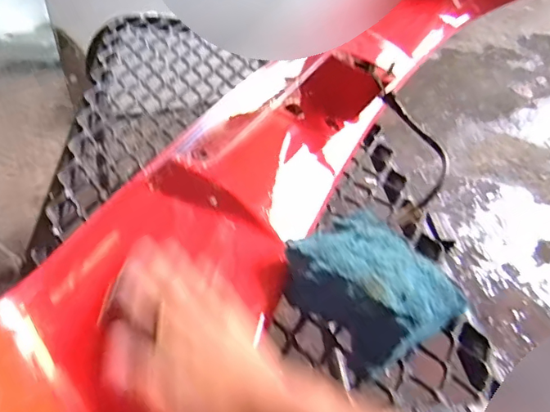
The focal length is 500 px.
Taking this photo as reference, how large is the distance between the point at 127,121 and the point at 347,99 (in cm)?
25.7

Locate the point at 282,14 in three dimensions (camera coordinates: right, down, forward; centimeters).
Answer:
(1.8, -46.7, 120.5)

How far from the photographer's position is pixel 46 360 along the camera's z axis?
0.247 m

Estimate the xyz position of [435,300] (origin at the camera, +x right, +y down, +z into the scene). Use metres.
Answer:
(0.117, 0.069, 0.386)

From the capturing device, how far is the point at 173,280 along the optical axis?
1.122 ft

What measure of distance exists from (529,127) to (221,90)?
1.595 meters

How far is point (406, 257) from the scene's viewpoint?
403mm

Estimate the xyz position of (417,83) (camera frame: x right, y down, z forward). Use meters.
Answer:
(0.516, -0.450, 1.873)

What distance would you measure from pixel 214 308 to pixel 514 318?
102.5cm

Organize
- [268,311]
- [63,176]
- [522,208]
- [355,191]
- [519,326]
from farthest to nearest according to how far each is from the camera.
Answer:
[522,208]
[519,326]
[355,191]
[63,176]
[268,311]

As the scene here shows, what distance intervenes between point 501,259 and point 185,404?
1206 mm

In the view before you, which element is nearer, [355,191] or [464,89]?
[355,191]

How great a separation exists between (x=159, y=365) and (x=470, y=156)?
1.619 metres

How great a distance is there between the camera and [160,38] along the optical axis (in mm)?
739

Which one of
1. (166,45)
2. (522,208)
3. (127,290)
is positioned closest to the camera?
(127,290)

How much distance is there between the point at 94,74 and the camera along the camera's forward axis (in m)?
0.638

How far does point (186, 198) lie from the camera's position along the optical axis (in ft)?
1.423

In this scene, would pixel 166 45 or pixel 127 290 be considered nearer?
pixel 127 290

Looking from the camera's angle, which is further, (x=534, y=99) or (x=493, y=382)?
(x=534, y=99)

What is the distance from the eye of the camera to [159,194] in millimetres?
434

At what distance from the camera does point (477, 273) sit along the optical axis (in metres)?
1.247

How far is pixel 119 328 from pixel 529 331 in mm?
1083

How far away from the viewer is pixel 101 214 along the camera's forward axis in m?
0.412
